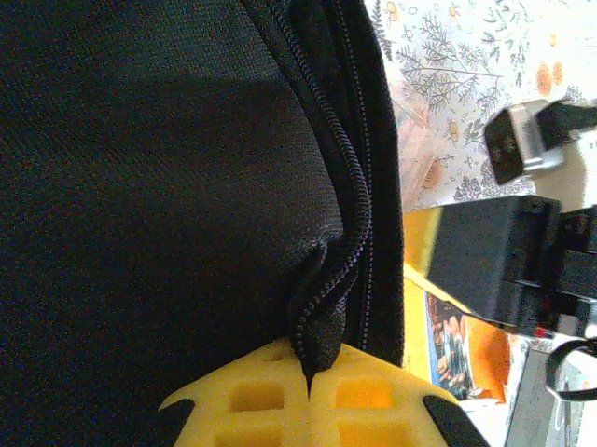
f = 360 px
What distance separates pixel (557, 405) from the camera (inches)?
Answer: ~14 inches
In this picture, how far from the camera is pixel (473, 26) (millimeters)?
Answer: ~321 millimeters
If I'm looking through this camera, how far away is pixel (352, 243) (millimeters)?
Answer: ~83 millimeters
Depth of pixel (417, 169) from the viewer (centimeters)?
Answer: ~28 centimeters
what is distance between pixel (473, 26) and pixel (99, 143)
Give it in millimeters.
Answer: ~349 millimeters
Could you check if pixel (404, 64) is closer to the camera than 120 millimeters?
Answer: no
